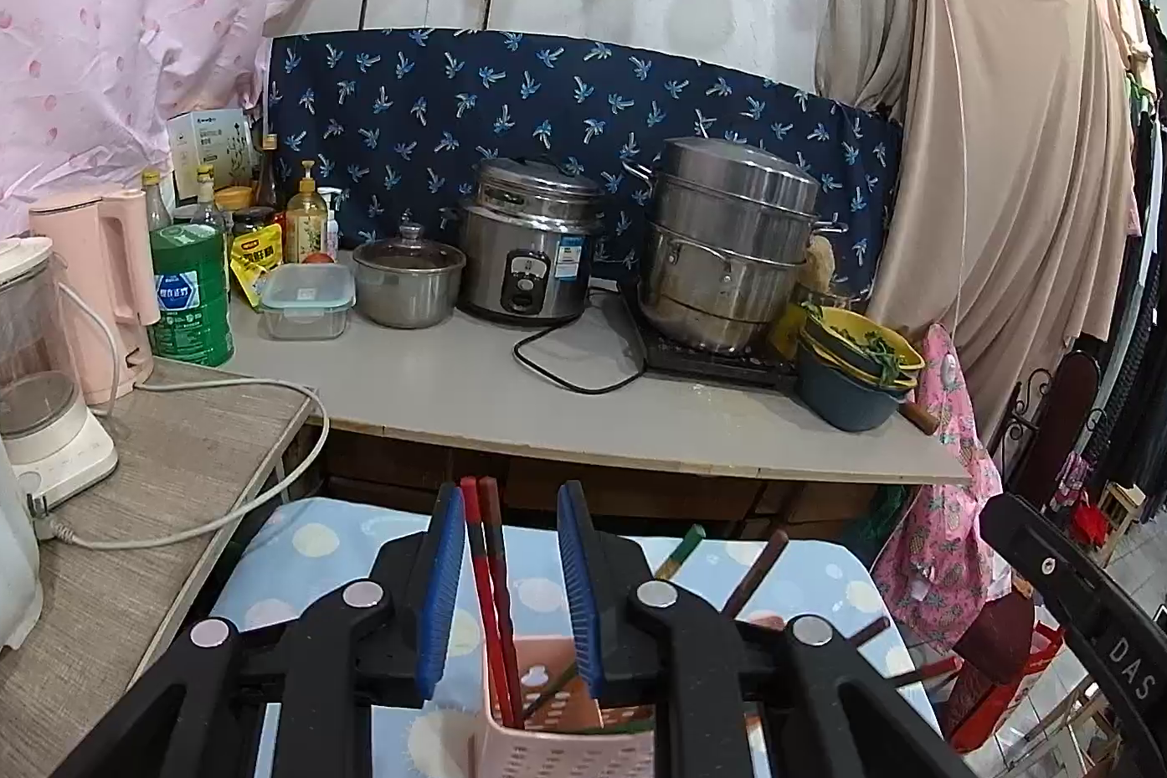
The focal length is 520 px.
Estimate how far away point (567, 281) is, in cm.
85.4
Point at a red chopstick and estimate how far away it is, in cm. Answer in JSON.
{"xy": [491, 515], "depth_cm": 22.5}
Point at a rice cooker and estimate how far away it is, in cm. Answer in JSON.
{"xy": [533, 220], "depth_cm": 79.3}
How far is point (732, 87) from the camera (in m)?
0.90
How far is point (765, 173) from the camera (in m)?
0.64
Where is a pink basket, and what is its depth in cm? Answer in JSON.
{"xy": [533, 769], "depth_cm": 22.3}
